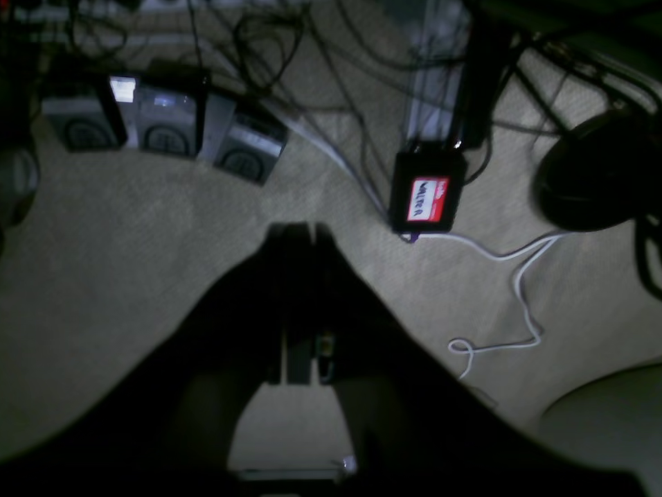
How wide must the gripper open to fit around the red label at x=427, y=195?
51 mm
Range to the red label at x=427, y=195?
529 mm
